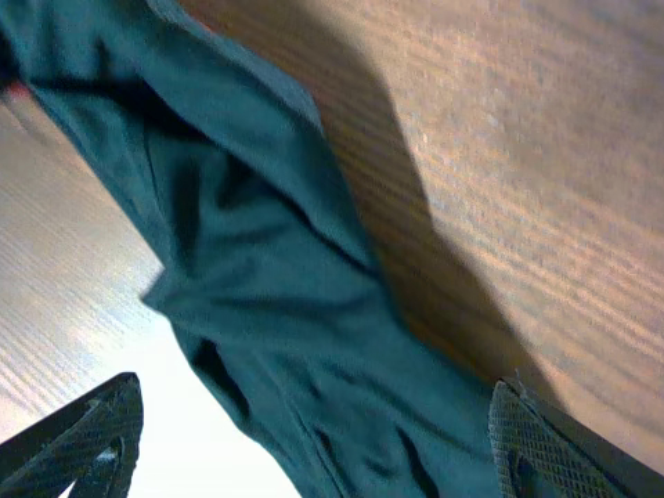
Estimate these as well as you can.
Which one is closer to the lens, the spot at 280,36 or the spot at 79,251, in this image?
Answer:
The spot at 280,36.
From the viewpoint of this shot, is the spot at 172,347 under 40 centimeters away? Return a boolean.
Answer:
True
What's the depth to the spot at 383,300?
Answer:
22.6 centimeters.
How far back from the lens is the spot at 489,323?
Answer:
23.2 centimeters.
